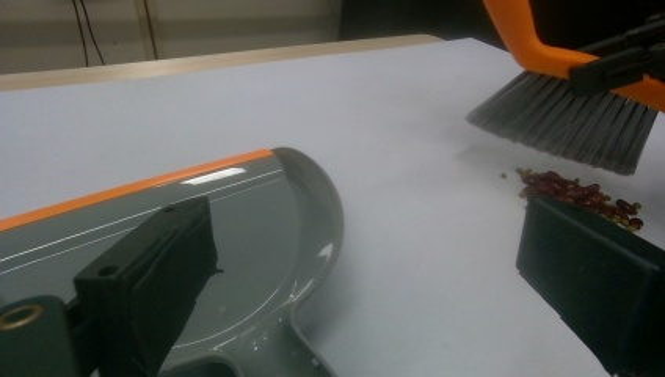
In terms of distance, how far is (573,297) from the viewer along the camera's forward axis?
0.070 m

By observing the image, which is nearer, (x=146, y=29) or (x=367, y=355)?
(x=367, y=355)

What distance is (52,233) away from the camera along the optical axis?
182mm

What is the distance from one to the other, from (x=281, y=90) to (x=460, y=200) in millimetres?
219

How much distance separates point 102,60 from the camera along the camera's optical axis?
3.937 feet

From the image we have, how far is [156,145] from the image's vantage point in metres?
0.265

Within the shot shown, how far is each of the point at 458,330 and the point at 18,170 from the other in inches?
11.42

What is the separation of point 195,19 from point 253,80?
1.188 meters

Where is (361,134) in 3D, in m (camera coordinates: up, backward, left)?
(0.050, -0.316, -0.027)

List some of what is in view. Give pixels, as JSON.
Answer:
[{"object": "bristles", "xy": [565, 121]}]

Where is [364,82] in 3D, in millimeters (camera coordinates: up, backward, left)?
(129, -414, -39)

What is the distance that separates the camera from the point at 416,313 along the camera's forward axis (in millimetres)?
179

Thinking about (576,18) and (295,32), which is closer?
(576,18)

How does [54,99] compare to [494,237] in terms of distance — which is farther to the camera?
[54,99]

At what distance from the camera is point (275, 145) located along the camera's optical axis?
0.934ft

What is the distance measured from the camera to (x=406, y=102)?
382mm

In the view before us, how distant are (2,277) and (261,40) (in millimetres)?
1543

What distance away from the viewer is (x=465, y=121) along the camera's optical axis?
14.34 inches
